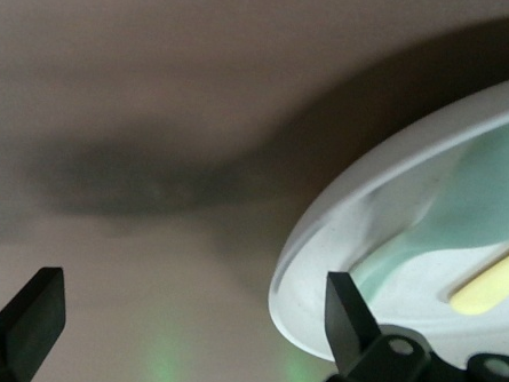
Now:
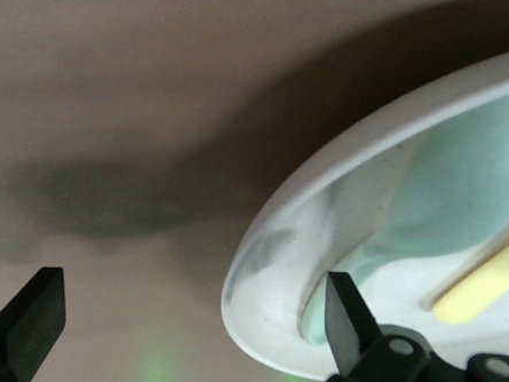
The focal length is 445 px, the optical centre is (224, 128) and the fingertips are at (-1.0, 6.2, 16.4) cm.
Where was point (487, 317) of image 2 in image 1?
[500, 310]
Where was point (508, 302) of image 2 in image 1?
out of view
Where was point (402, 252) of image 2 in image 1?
[430, 245]
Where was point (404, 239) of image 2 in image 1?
[438, 233]
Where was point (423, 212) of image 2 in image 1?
[461, 209]
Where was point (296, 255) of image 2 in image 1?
[332, 245]
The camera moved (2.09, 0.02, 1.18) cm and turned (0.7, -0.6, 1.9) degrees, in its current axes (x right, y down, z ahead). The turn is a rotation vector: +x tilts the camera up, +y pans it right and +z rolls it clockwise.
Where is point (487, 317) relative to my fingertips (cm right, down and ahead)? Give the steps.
Match in image 1: (500, 310)
Lens distortion: small
With the camera's turn undone = (500, 310) rotated by (-0.7, 0.6, -1.9) degrees = (514, 308)
Parallax in x = 514 − 487 = 27 px
Pixels from centre = 514 − 224 = 290 px
Depth = (focal length × move right − pixels from centre × move ahead) / parallax = (445 × 2.09 − 290 × 1.18) / 27 = (930.05 − 342.2) / 27 = 587.85 / 27 = 21.8 cm
Right of the camera ≈ 13.1 cm
Down from the camera ≈ 9.4 cm
From the fingertips = (right, down, depth) − fingertips = (13.1, 9.4, 21.8) − (-1.0, 6.2, 16.4) = (14.1, 3.2, 5.4) cm
Between the fingers? no
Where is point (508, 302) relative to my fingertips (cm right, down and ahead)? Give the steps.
Match in image 1: out of view, so can't triangulate
Depth ≈ 20.5 cm
Right of the camera ≈ 13.3 cm
Down from the camera ≈ 8.1 cm
From the fingertips = (right, down, depth) − fingertips = (13.3, 8.1, 20.5) − (-1.0, 6.2, 16.4) = (14.3, 1.9, 4.1) cm
Between the fingers? no
